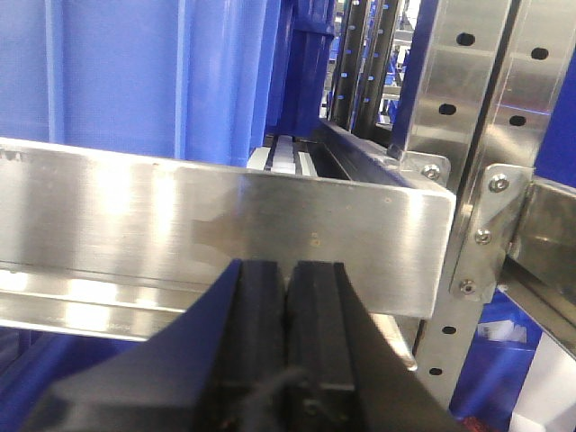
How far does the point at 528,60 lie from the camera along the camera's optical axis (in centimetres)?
30.8

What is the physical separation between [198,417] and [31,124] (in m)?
0.222

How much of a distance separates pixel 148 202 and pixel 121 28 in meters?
0.086

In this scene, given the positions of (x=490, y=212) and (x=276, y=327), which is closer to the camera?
(x=276, y=327)

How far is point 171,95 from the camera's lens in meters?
0.224

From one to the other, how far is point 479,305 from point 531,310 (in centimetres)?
5.3

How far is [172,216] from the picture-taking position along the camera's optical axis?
0.223m

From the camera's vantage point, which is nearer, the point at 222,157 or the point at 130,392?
the point at 130,392

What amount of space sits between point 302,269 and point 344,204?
12.0cm

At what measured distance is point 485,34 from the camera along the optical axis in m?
0.302

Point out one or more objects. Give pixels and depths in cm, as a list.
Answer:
- steel beam [226, 226]: 22.5 cm
- tall blue bin [136, 81]: 22.4 cm

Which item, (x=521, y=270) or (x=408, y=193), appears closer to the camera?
(x=408, y=193)

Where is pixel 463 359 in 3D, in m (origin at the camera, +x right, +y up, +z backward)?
(0.174, -0.153, -0.421)

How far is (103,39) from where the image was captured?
0.711ft

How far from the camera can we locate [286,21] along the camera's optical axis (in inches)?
25.21

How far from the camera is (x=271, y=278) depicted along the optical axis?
4.20 inches

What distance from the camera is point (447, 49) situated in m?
0.305

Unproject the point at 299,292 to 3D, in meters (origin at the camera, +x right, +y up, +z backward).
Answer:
(0.005, -0.021, -0.099)
